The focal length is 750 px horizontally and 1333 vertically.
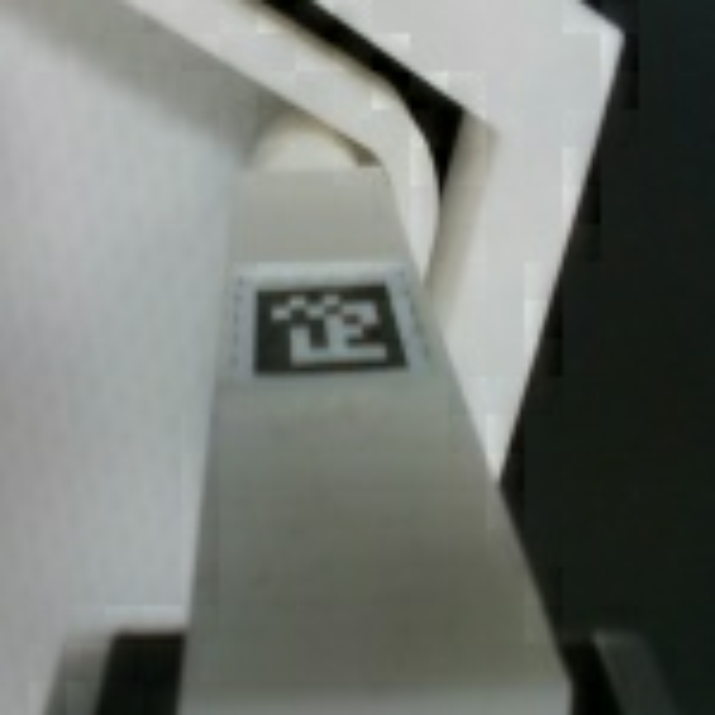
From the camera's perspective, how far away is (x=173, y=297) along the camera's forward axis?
189 millimetres

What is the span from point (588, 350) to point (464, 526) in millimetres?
139

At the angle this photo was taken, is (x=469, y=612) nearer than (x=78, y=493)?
Yes

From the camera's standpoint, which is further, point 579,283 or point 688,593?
point 688,593

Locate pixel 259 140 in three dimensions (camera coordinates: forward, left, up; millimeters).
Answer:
(180, 24, 30)

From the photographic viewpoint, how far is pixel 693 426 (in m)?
0.21

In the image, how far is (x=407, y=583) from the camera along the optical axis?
2.82 inches

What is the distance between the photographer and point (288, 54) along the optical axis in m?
0.16

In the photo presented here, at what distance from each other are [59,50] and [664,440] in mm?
169

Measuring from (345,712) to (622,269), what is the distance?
0.16 m

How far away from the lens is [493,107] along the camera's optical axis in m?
0.16

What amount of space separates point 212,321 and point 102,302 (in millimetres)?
28

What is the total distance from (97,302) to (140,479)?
29 mm

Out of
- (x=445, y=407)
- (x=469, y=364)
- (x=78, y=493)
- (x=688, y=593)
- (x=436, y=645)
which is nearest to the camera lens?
(x=436, y=645)

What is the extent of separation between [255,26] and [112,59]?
1.71 inches

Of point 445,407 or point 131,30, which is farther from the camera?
point 131,30

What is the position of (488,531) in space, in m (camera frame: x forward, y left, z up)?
(0.076, -0.013, -0.010)

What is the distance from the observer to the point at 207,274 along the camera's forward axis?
18.9 cm

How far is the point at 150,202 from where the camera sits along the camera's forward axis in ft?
0.60

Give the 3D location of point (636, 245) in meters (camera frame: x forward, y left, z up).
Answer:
(0.202, -0.072, 0.017)

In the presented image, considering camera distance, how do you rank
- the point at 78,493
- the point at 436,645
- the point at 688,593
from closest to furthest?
the point at 436,645 → the point at 78,493 → the point at 688,593

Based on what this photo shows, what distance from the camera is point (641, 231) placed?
7.91 inches

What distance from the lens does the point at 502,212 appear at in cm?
16.7
